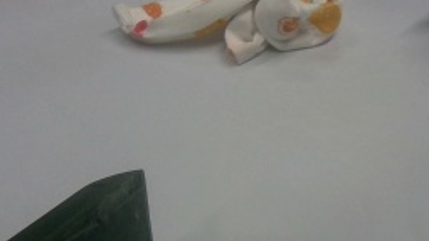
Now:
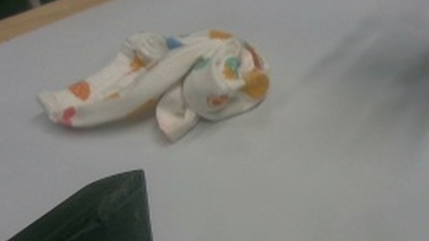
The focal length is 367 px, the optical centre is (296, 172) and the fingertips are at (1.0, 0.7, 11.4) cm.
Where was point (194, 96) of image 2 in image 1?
[265, 19]
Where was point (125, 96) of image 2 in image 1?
[196, 12]
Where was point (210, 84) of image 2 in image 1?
[284, 5]
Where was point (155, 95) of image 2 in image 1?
[226, 15]
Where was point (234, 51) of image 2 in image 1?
out of view
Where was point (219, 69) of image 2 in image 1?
out of view
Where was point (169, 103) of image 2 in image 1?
[238, 26]
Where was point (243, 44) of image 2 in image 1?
out of view
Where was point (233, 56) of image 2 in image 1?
out of view
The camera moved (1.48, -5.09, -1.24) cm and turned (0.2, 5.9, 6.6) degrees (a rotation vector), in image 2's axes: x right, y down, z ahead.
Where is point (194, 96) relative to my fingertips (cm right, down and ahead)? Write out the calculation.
In image 1: (265, 19)
Lens distortion: small
Corrected for the turn = (265, 19) rotated by (-0.2, -5.9, -6.6) degrees = (209, 25)
Shift in y = 25 − 96 = -71 px
Pixels from centre = 25 − 172 = -147 px
Depth = (focal length × move down − pixels from centre × move ahead) / shift = (367 × (-5.09) − (-147) × (-1.24)) / (-71) = (-1868.03 − 182.28) / (-71) = -2050.31 / (-71) = 28.9 cm
Right of the camera = (x − centre x) × depth / focal length = (194 − 296) × 28.9 / 367 = -8.0 cm
Down from the camera = (y − centre y) × depth / focal length = (96 − 172) × 28.9 / 367 = -6.0 cm
Offset = (right, down, depth) − fingertips = (-8.0, -6.0, 28.9) − (1.0, 0.7, 11.4) = (-9.0, -6.7, 17.5) cm
If I closed now, would that point be between the fingertips? no
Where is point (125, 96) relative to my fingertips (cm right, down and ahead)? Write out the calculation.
In image 1: (196, 12)
Lens distortion: small
Corrected for the turn = (196, 12) rotated by (-0.2, -5.9, -6.6) degrees = (136, 23)
Shift in y = 23 − 96 = -73 px
Pixels from centre = 23 − 172 = -149 px
Depth = (focal length × move down − pixels from centre × move ahead) / shift = (367 × (-5.09) − (-149) × (-1.24)) / (-73) = (-1868.03 − 184.76) / (-73) = -2052.79 / (-73) = 28.1 cm
Right of the camera ≈ -13.3 cm
Down from the camera ≈ -5.8 cm
Offset = (right, down, depth) − fingertips = (-13.3, -5.8, 28.1) − (1.0, 0.7, 11.4) = (-14.3, -6.5, 16.7) cm
If I closed now, would that point be between the fingertips? no
